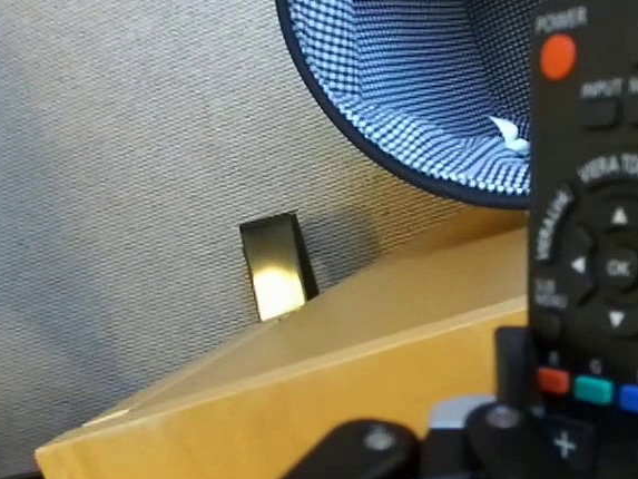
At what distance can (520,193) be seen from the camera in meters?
0.572

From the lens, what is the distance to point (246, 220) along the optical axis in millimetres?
1162

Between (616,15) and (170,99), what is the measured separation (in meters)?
1.078

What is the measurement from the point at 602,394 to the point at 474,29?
855 millimetres

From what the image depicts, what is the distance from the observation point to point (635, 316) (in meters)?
0.133

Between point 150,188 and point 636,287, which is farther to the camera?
point 150,188

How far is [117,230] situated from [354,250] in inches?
13.60

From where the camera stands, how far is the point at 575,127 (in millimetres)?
142

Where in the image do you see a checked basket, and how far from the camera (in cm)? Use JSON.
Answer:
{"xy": [423, 60], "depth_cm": 76.6}

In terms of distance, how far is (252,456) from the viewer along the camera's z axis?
339 mm

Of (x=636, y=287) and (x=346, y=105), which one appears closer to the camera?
(x=636, y=287)

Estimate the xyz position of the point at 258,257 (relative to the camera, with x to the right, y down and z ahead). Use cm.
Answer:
(-7.5, 2.5, 110.3)

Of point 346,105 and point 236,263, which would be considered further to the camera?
point 236,263

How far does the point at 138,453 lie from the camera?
1.180 ft

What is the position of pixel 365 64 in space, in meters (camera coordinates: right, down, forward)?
(0.040, -0.145, 0.694)

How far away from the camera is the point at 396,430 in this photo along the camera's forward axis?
0.119 meters

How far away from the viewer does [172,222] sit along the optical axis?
1.200 metres

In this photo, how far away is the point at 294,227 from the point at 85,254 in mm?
338
